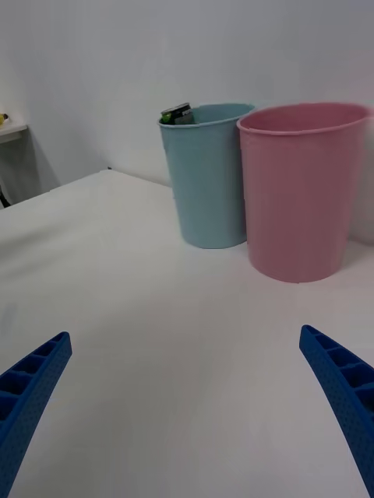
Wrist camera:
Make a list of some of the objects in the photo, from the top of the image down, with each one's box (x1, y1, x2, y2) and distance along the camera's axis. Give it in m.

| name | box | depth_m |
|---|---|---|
| pink plastic bin | [238, 103, 369, 282] | 0.354 |
| light blue plastic bin | [159, 103, 254, 248] | 0.467 |
| black and green object | [160, 103, 195, 125] | 0.510 |

